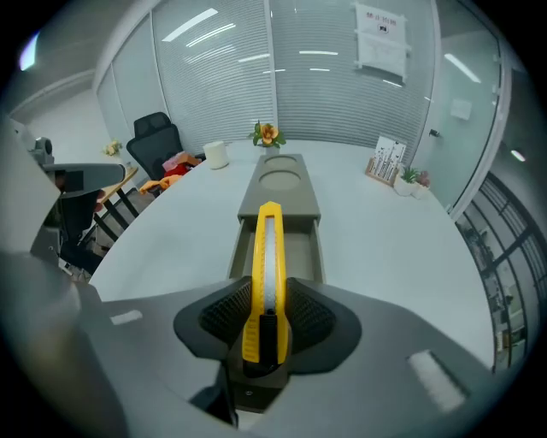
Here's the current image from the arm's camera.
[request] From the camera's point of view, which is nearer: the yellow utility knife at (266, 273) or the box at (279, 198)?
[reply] That's the yellow utility knife.
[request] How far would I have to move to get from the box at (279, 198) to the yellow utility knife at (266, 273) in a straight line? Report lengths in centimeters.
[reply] That's roughly 12.0 centimeters.
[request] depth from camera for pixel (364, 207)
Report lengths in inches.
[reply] The depth is 10.3 inches.
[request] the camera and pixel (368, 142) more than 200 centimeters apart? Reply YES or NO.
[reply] NO
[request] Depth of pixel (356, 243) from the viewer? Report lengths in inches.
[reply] 7.9 inches from the camera.
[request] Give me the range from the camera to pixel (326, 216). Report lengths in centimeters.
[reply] I'd estimate 24.9 centimeters.
